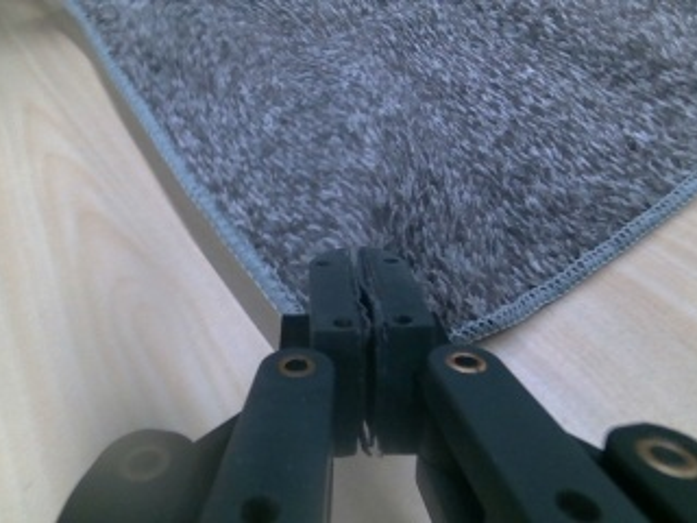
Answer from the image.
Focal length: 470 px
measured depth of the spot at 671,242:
5.5 inches
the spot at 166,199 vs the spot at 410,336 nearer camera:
the spot at 410,336
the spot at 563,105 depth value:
6.8 inches
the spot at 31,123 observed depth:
7.9 inches
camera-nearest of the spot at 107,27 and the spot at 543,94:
the spot at 543,94
